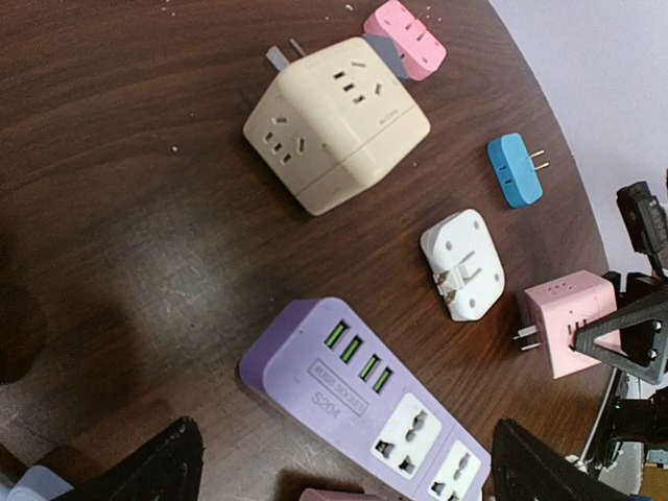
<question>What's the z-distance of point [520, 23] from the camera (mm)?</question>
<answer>In this image, the depth of point [520, 23] is roughly 397 mm.</answer>
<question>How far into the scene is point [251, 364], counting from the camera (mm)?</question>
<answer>The z-distance from the camera to point [251, 364] is 132 mm.</answer>
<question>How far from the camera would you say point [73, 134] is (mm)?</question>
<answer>The camera sees point [73, 134] at a depth of 116 mm.</answer>
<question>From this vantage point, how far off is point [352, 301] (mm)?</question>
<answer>In this image, the depth of point [352, 301] is roughly 181 mm.</answer>
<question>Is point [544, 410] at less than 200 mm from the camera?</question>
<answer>No.</answer>
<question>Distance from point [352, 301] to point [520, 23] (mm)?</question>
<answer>A string stretched from point [520, 23] to point [352, 301] would measure 505 mm.</answer>
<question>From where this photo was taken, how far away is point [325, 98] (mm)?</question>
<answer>The distance between the lens and point [325, 98] is 121 mm.</answer>
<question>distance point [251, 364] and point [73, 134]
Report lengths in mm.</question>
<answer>A string stretched from point [251, 364] to point [73, 134] would measure 128 mm.</answer>
